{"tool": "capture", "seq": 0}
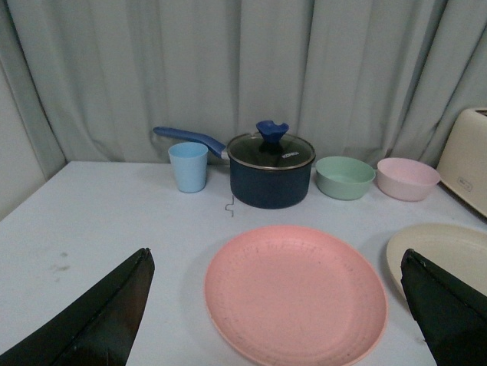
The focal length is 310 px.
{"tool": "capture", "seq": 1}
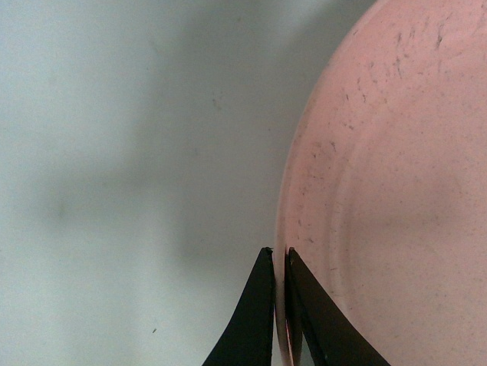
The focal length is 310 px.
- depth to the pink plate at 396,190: 12.1 cm
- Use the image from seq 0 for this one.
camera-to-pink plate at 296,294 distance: 41.4 cm
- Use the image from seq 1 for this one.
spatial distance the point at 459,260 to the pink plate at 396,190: 3.8 cm
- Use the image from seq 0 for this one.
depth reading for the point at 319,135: 66.4 cm
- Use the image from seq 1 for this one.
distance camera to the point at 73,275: 12.7 cm
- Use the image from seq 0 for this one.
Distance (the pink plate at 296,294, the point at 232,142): 32.1 cm
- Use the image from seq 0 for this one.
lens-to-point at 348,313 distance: 38.8 cm
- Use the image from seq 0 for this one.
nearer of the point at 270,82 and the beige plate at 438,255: The beige plate at 438,255
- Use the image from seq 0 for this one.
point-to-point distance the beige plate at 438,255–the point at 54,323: 53.3 cm
